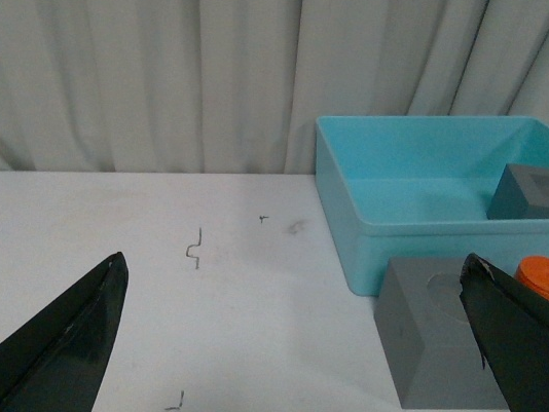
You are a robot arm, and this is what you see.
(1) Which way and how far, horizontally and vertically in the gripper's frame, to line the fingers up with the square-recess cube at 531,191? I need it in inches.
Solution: right 11.7, down 6.7
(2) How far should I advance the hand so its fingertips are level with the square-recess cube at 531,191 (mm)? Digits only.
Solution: 292
